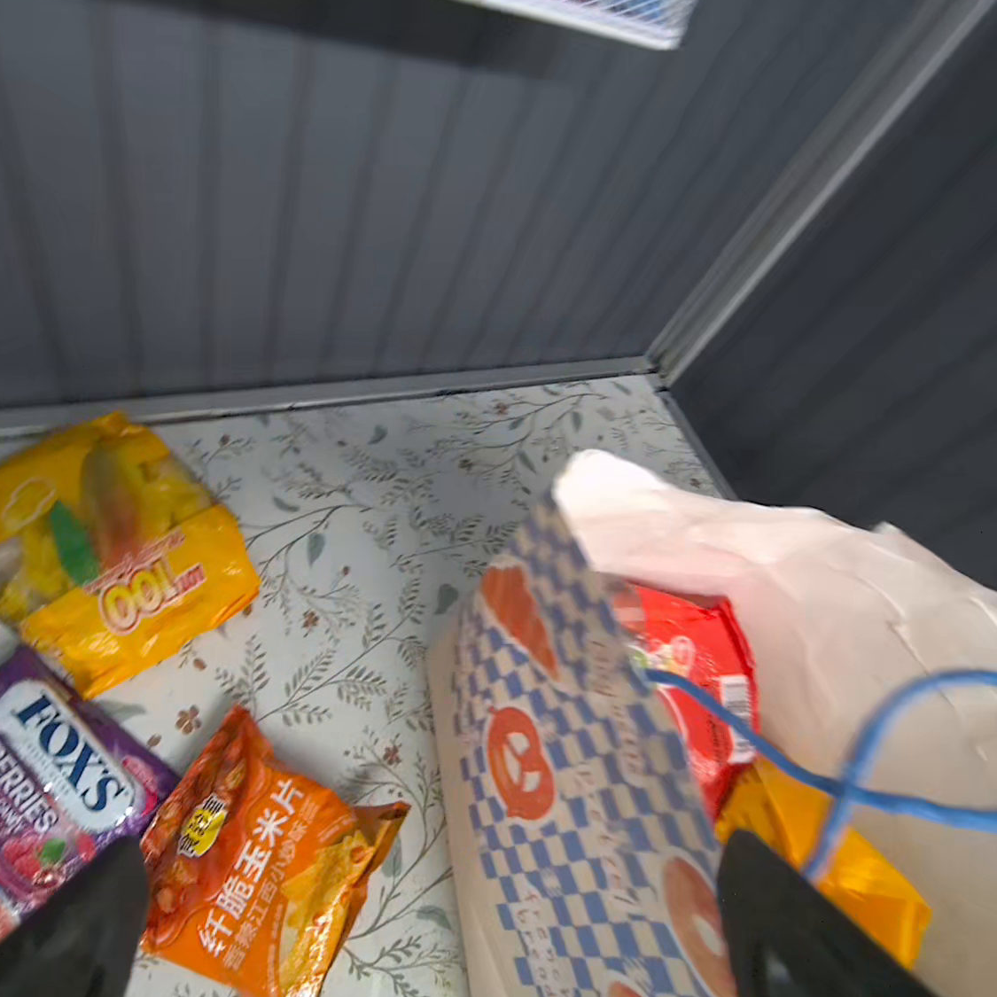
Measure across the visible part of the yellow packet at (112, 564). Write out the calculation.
Real size ~ 16.0 cm
Opposite edges: (38, 443), (168, 655)
Apparent size = sqrt((168 - 38)**2 + (655 - 443)**2) = 249 px
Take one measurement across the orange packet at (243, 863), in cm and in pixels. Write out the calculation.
Real size ~ 13.0 cm
Opposite edges: (158, 813), (351, 927)
Apparent size = sqrt((351 - 158)**2 + (927 - 813)**2) = 224 px
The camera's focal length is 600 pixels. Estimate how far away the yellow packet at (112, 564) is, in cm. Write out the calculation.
Distance = focal length * real size / apparent size = 600 * 16.0 / 249 = 38.6 cm
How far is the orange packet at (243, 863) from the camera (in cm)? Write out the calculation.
Distance = focal length * real size / apparent size = 600 * 13.0 / 224 = 34.8 cm
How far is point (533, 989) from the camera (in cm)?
28.9
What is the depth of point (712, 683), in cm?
34.7
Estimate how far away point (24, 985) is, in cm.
6.7
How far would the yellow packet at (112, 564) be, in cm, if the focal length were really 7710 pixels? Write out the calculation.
Distance = focal length * real size / apparent size = 7710 * 16.0 / 249 = 495.4 cm
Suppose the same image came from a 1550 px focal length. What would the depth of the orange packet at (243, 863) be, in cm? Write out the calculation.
Distance = focal length * real size / apparent size = 1550 * 13.0 / 224 = 90.0 cm
